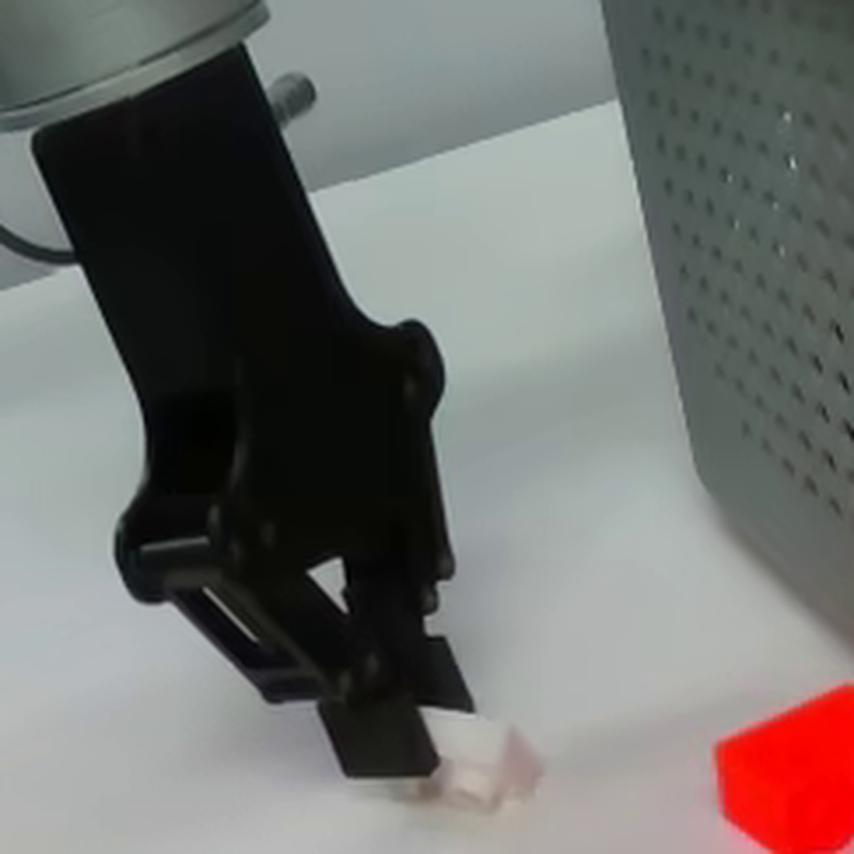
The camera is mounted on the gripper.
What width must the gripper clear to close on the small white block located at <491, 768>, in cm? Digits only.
2
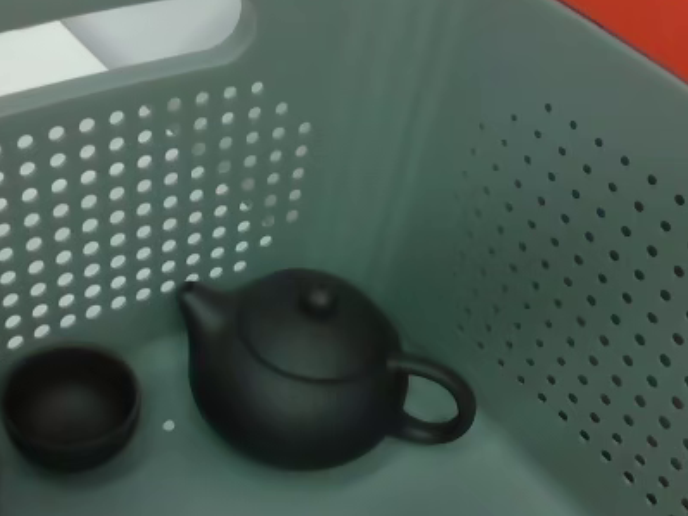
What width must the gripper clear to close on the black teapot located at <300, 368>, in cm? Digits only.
8
